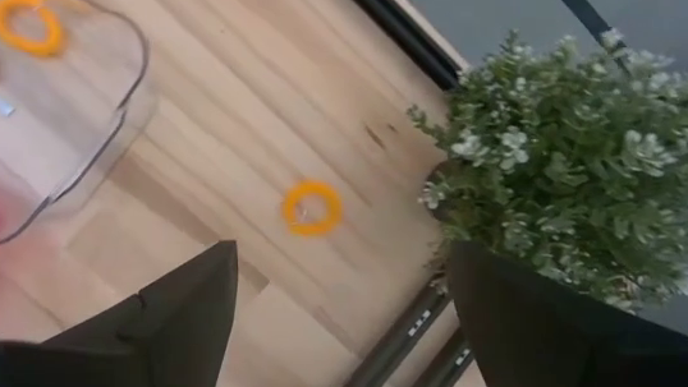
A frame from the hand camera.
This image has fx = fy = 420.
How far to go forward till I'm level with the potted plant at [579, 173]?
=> It's 4.7 inches.
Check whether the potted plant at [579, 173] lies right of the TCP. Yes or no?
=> yes
